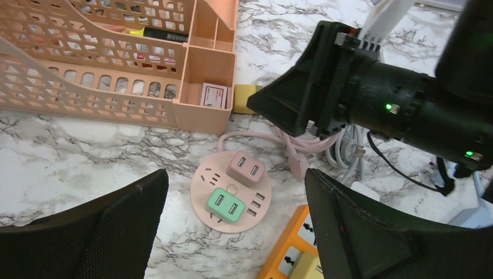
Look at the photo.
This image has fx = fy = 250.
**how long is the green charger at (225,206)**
Roughly 4 cm at its longest.

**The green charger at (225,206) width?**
I'd estimate 3 cm.

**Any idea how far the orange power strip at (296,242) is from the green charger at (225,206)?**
Straight line: 12 cm.

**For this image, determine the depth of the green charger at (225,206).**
Depth: 28 cm.

